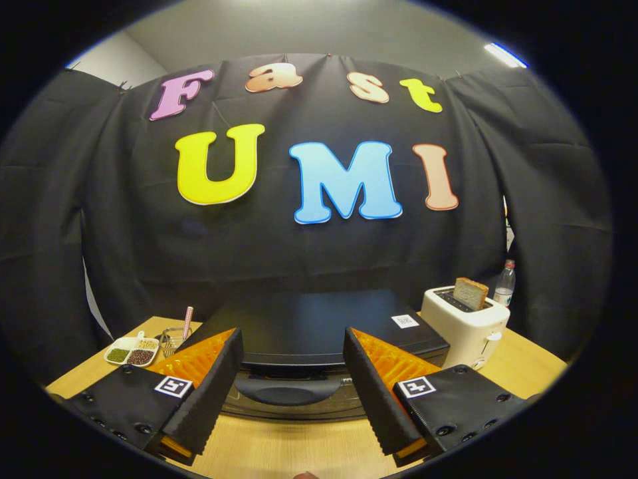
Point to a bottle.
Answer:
(504, 283)

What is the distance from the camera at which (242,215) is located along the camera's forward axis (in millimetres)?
624

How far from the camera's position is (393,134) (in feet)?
2.285

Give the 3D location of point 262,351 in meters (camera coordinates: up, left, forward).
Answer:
(-0.139, 0.058, 0.201)

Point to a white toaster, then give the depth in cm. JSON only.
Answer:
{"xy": [466, 325], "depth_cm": 26.7}

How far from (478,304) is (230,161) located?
2.602 ft

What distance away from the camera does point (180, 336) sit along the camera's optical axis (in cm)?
38.7

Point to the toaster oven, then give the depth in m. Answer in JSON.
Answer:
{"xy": [319, 325], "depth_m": 0.265}

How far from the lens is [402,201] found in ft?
2.250

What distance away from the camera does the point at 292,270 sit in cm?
64.1

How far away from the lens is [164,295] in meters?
0.580

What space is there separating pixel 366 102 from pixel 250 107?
0.450 meters

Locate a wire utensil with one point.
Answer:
(175, 339)

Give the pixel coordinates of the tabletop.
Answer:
(293,446)

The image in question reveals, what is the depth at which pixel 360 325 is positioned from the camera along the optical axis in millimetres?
259

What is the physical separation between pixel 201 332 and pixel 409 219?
2.236 feet

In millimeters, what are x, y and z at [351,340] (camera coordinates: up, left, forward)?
(-72, -22, 123)

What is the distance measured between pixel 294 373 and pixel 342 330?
0.092m

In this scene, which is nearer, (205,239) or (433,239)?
(205,239)

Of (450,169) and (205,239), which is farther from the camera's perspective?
(450,169)

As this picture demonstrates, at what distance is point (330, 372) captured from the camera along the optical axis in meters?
0.179

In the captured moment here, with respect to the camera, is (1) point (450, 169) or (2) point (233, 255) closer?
(2) point (233, 255)
